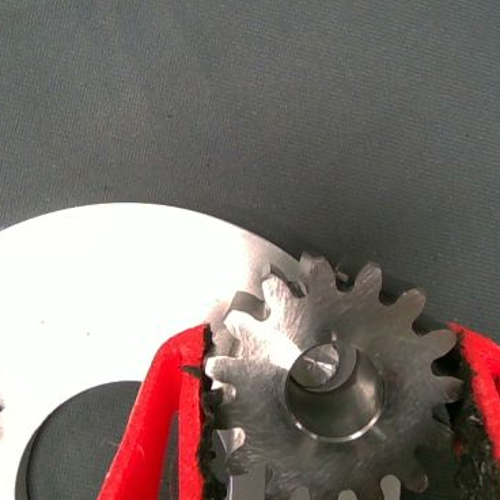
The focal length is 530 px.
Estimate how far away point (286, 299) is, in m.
0.084
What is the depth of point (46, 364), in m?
0.129
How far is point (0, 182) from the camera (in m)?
0.138
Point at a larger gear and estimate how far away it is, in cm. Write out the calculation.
Location: (333, 394)
Endpoints: (218, 352), (446, 424)
Size in the image = √((446 − 218)² + (424 − 352)²) = 239 px
Actual size ≈ 3.7 cm
Depth = focal length × actual size / size in the image = 530 × 3.7 / 239 = 8.2 cm
